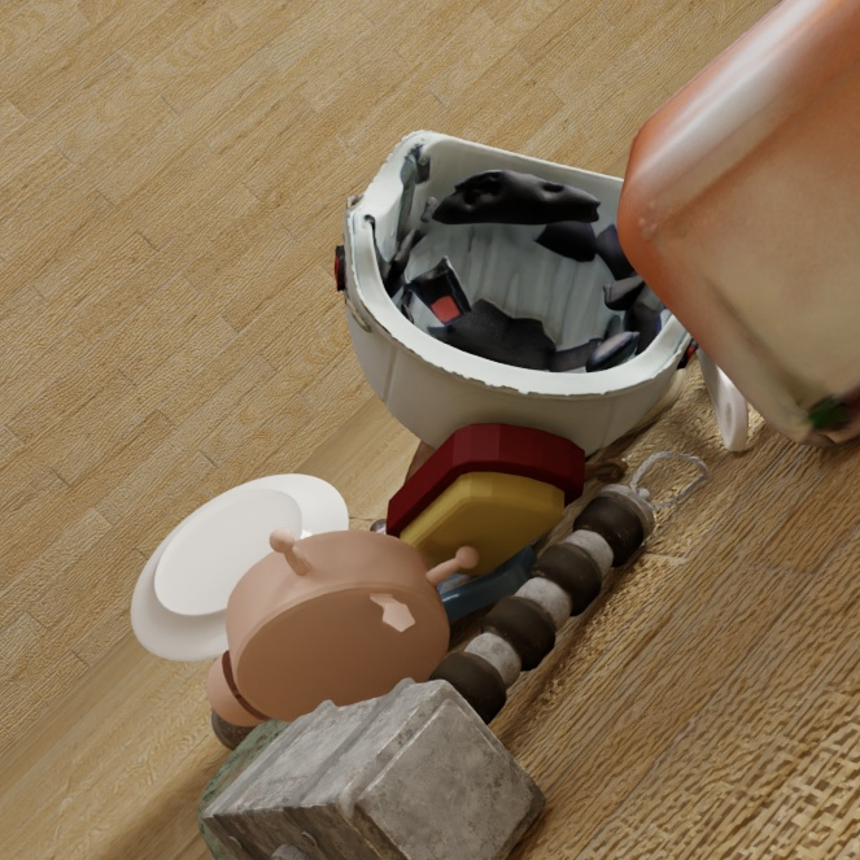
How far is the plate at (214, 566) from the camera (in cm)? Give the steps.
Edges: (144, 647), (317, 477)
Actual size parallel to the image plane ≈ 19.0 cm
Size in the image = sqrt((317 - 144)^2 + (647 - 477)^2) = 243 px
Focal length ≈ 1190 px
Depth = focal length * actual size / size in the image = 1190 * 19.0 / 243 = 93.0 cm
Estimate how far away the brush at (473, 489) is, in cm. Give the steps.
Edges: (540, 430), (429, 566)
Actual size parallel to the image plane ≈ 10.9 cm
Size in the image = sqrt((540 - 429)^2 + (566 - 430)^2) = 176 px
Depth = focal length * actual size / size in the image = 1190 * 10.9 / 176 = 73.7 cm
